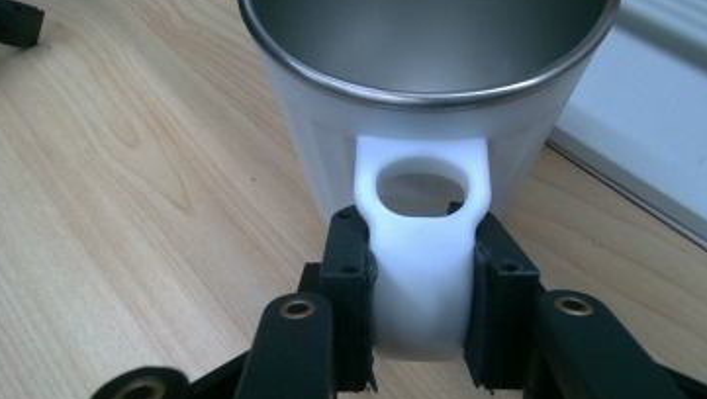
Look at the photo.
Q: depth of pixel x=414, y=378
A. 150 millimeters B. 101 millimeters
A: A
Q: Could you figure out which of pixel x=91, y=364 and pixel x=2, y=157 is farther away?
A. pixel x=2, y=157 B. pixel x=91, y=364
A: A
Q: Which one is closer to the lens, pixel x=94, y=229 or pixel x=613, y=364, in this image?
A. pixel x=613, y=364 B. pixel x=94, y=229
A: A
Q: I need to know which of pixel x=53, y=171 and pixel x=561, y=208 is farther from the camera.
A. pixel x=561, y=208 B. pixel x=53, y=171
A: B
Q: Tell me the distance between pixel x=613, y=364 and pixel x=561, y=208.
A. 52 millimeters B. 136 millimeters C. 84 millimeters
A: B
